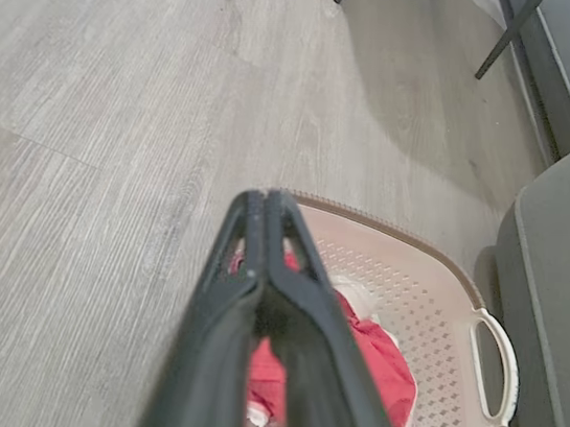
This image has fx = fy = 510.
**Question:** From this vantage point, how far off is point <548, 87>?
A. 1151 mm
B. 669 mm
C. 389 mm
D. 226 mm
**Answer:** A

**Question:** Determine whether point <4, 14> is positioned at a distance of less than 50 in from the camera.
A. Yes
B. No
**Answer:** A

